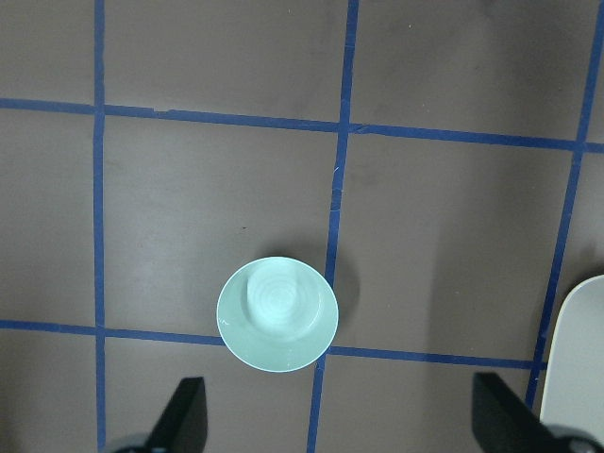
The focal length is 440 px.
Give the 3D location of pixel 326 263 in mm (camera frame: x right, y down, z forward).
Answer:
(19, 43, 462)

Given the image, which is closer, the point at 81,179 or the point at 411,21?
the point at 411,21

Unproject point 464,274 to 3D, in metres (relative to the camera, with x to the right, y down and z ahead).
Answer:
(0.166, 0.054, 0.462)

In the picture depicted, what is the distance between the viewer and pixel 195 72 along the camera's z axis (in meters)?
0.428

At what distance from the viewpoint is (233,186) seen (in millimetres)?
449

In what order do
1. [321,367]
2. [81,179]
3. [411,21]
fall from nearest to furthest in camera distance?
[411,21] < [81,179] < [321,367]

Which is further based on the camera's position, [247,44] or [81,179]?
[81,179]

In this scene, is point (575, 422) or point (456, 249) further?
point (575, 422)

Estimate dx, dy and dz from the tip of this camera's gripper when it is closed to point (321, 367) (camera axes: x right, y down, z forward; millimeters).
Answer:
(4, 100, 324)

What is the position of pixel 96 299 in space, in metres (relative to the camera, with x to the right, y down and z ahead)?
(-0.229, 0.083, 0.474)

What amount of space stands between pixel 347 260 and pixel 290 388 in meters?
0.162

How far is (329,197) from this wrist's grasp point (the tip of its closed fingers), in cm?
30.3

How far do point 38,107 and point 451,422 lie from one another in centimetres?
55.7

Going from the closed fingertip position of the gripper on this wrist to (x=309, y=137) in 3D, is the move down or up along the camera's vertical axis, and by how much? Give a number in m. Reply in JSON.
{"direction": "up", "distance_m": 0.147}

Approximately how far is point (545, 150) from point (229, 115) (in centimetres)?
31.8

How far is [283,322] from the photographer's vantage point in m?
0.474

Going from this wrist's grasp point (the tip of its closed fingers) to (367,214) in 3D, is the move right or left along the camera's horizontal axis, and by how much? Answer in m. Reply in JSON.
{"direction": "right", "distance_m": 0.051}

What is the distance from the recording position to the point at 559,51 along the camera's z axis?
0.419 meters

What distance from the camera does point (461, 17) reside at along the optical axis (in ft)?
1.361

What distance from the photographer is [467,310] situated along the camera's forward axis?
0.470m

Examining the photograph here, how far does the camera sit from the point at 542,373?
0.483 m

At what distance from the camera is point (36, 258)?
0.466 meters

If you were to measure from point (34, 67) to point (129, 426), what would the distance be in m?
0.401

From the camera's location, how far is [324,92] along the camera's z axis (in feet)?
1.410

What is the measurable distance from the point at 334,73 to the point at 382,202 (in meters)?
0.137

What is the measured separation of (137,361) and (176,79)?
30.8cm

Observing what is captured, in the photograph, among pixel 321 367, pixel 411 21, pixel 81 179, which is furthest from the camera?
pixel 321 367
